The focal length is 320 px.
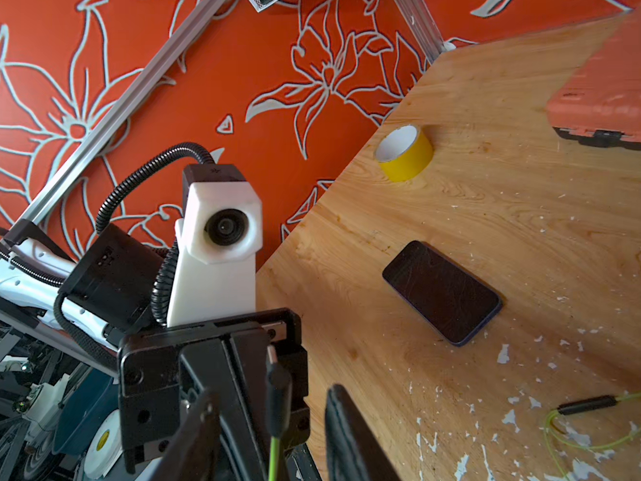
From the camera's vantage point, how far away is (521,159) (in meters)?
0.483

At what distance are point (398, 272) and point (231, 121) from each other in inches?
17.64

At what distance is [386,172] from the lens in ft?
2.010

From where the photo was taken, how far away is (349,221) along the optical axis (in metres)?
0.648

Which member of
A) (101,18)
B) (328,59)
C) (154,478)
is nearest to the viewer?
(154,478)

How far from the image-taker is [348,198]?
69.8 centimetres

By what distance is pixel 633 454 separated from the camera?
27.4 centimetres

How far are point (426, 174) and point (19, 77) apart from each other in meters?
0.732

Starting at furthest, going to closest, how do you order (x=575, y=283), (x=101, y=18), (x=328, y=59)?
(x=328, y=59), (x=101, y=18), (x=575, y=283)

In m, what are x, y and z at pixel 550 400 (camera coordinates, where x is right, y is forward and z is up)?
(0.193, 0.317, -0.126)

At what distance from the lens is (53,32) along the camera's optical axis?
19.17 inches

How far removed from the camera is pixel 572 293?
354 mm

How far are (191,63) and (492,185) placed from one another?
567 millimetres

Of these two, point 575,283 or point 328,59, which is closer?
point 575,283

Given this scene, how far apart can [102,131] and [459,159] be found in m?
0.642

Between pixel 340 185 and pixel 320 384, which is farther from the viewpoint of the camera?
pixel 340 185

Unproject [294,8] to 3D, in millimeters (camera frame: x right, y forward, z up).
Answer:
(-56, 658, 458)

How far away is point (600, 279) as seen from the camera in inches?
13.68

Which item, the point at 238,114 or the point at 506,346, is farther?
the point at 238,114

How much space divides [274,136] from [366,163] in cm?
21.5

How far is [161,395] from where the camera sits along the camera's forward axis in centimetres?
15.8

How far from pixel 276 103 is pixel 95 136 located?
0.374 m

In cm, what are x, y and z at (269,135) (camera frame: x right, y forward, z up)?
(-11.9, 71.6, 22.3)
